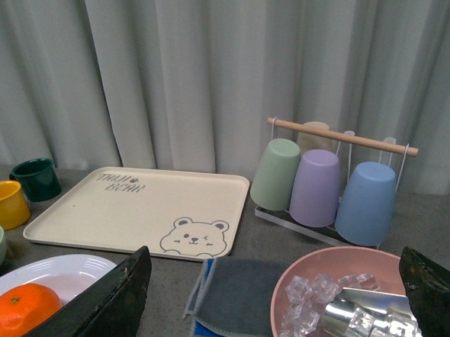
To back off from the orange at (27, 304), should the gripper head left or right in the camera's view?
right

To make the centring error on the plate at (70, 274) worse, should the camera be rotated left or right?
right

